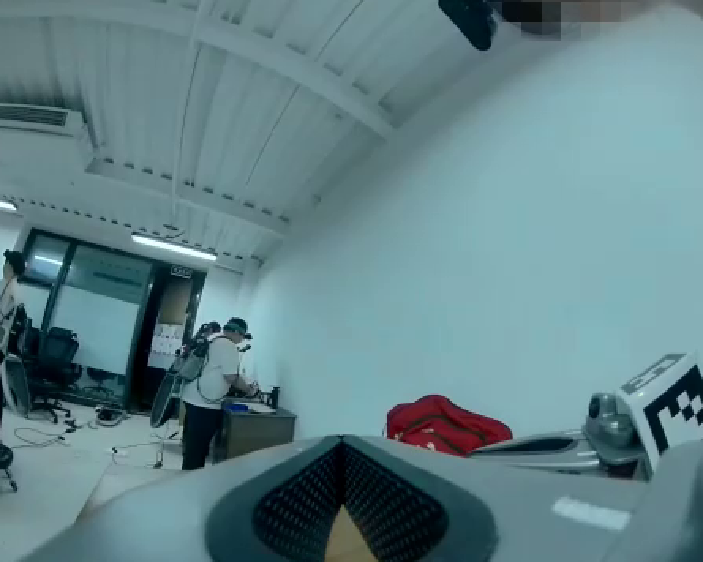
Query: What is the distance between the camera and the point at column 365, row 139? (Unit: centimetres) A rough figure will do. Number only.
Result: 185
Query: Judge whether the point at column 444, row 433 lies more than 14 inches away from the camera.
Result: Yes.
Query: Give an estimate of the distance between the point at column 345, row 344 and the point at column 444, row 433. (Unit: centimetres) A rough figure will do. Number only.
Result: 85
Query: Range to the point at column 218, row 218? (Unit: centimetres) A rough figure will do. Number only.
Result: 287
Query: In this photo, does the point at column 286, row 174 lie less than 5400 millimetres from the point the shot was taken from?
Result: Yes.
